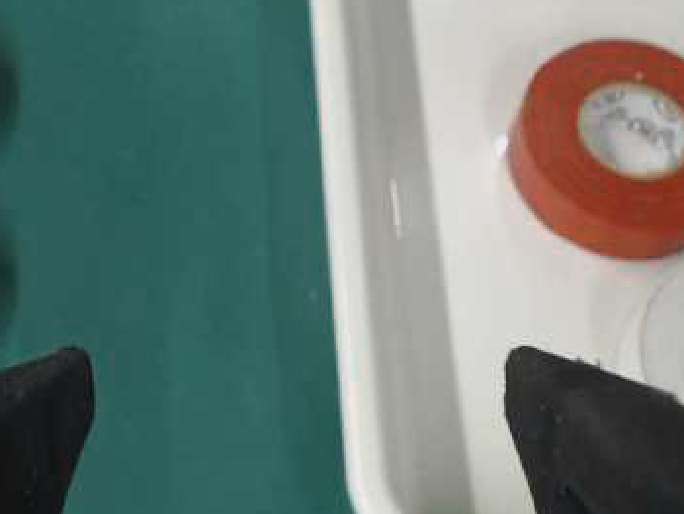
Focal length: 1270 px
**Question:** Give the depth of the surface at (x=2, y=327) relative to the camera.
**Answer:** 0.357 m

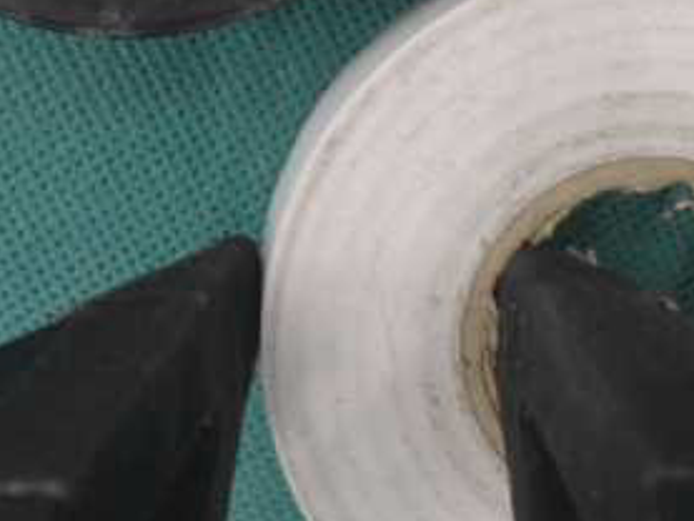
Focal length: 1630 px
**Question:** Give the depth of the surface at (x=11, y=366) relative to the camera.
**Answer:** 0.114 m

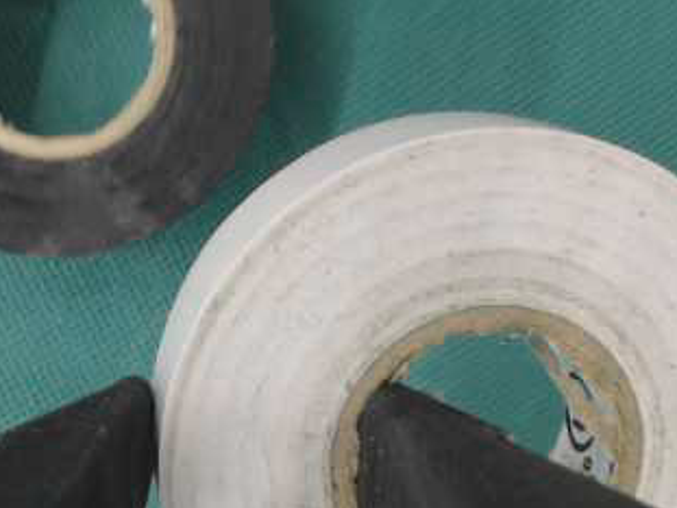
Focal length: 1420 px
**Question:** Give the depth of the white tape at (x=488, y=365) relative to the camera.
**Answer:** 0.236 m

